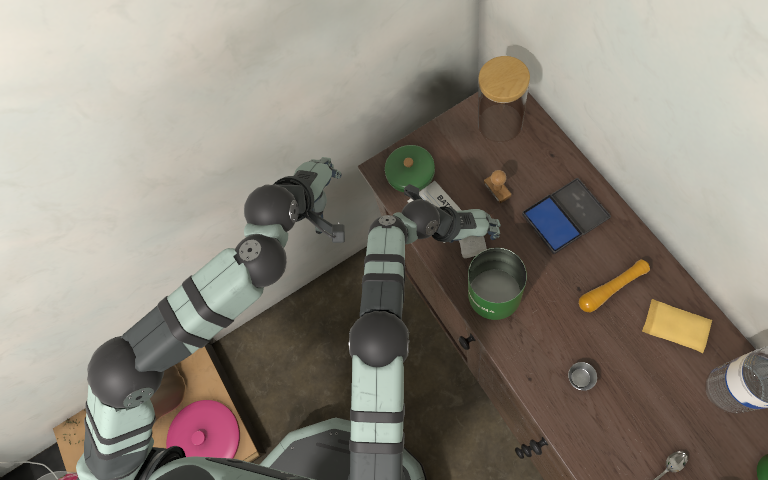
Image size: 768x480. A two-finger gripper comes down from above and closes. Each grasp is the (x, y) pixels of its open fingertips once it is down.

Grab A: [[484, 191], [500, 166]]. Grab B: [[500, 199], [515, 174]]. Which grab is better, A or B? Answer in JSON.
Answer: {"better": "A", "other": "slips"}

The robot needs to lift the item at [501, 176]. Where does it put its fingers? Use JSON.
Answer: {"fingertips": [[486, 181], [510, 182]]}

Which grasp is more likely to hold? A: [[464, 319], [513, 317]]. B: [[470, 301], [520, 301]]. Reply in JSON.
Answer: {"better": "B", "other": "misses"}

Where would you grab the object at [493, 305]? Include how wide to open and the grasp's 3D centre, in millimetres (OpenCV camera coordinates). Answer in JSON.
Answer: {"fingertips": [[470, 300], [519, 304]], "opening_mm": 90, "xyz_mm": [206, 116, 1150]}

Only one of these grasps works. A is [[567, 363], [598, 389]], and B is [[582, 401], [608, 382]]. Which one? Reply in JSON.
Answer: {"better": "A", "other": "slips"}

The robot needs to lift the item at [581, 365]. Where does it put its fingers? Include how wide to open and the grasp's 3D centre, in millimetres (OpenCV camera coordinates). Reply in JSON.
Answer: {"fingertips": [[580, 360], [588, 393]], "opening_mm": 62, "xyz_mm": [380, 259, 1177]}

